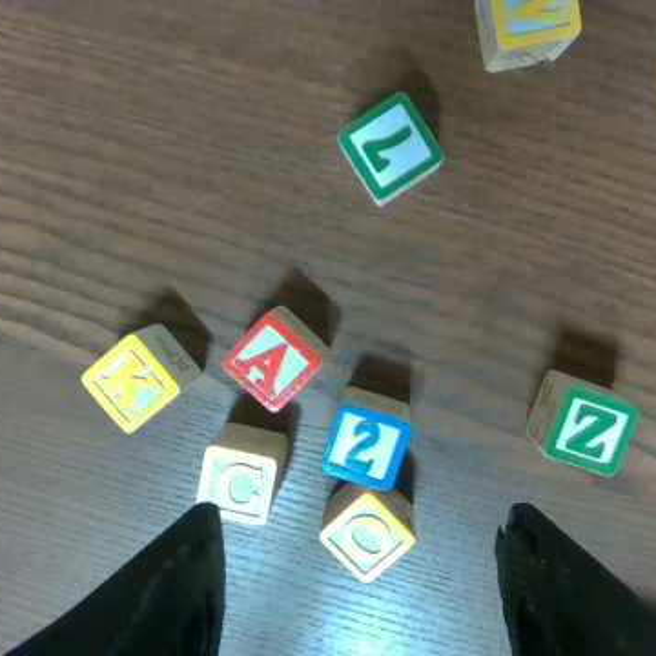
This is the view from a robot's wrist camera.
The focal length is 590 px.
estimated depth of the wooden cube at x=139, y=376	9.2 in.
gripper opening for the wooden cube at x=139, y=376	1.5 in.
